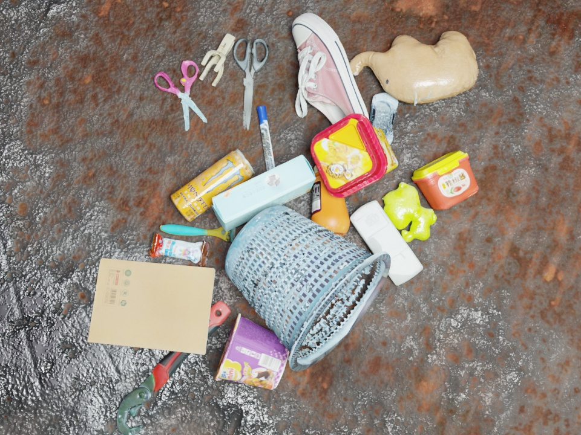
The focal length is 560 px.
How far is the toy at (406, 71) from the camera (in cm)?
99.0
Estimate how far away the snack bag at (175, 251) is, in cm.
97.1
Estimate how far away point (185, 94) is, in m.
1.014
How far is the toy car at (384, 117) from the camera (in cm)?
99.8
